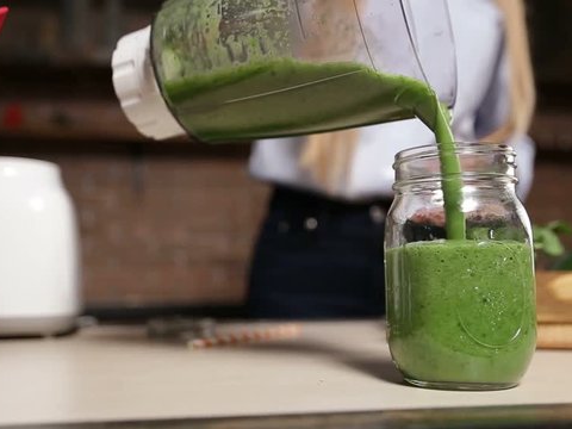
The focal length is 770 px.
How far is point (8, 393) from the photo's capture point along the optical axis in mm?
506

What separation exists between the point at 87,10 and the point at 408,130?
177 centimetres

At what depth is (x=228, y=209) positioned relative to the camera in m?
2.77

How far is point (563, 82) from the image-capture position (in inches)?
112

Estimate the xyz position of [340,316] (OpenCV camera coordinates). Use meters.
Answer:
(0.10, 0.18, 1.39)

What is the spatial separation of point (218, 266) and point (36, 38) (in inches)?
39.8

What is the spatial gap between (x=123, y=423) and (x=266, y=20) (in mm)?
330

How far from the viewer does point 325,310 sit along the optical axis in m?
1.38

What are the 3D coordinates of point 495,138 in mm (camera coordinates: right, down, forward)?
(333, -121, 1230)

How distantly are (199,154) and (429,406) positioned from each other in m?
2.37

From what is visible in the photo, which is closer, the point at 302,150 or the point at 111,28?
the point at 302,150

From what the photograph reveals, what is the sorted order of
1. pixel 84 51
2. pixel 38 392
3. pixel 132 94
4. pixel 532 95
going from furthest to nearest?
pixel 84 51 → pixel 532 95 → pixel 132 94 → pixel 38 392

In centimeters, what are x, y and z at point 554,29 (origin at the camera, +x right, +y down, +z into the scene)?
(100, -69, 287)

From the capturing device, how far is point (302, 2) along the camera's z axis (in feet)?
1.94

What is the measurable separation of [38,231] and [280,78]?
0.43 m

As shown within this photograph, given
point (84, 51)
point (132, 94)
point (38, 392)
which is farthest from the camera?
point (84, 51)

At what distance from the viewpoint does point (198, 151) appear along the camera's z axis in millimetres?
2761

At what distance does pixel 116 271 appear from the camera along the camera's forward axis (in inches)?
106

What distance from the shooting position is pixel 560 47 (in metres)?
2.86

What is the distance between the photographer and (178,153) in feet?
9.04

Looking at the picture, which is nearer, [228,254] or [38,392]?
[38,392]

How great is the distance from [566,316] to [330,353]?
9.0 inches

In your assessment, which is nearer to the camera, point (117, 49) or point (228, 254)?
point (117, 49)
